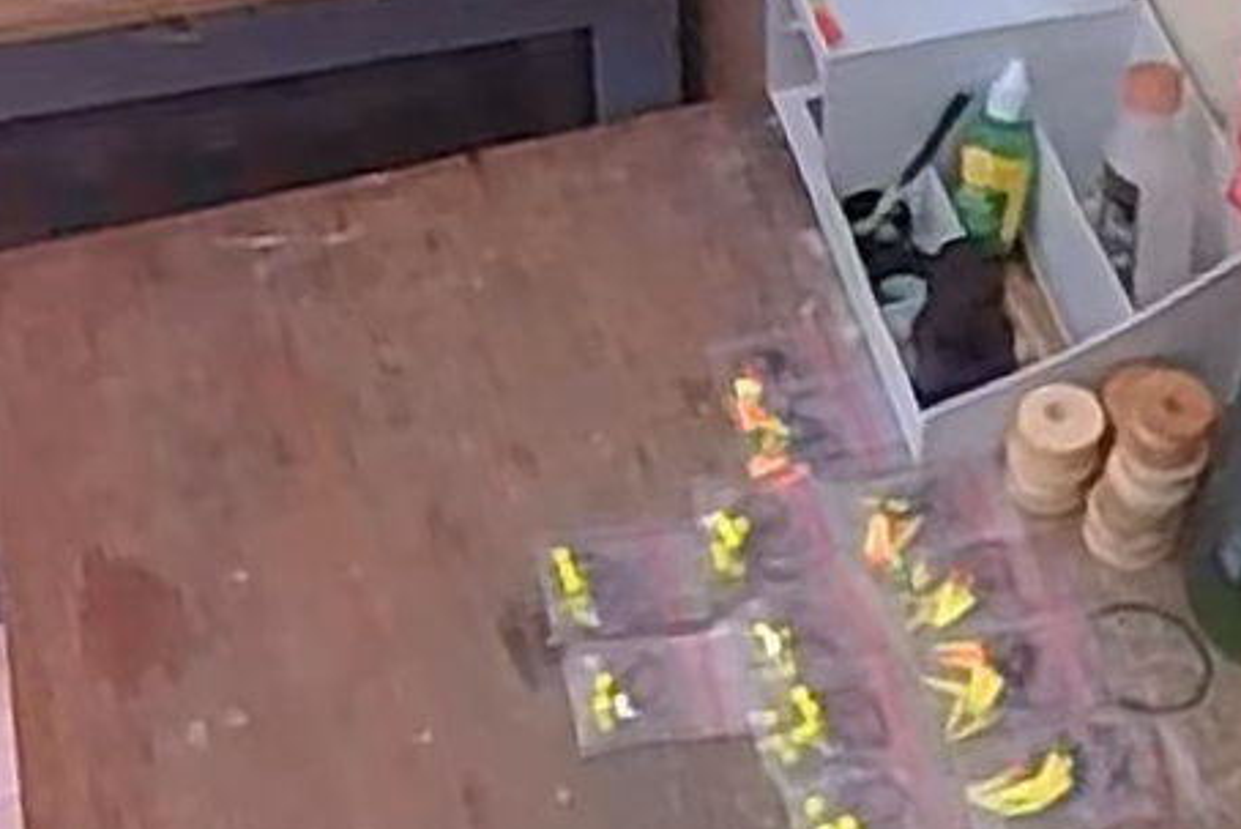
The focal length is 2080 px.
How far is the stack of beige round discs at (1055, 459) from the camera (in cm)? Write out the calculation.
Opposite edges: (1054, 382), (1054, 520)
True size ~ 5.4 cm
Size in the image = 520 - 382 = 138 px
Distance from the camera = focal length * true size / size in the image = 2080 * 5.4 / 138 = 81.4 cm
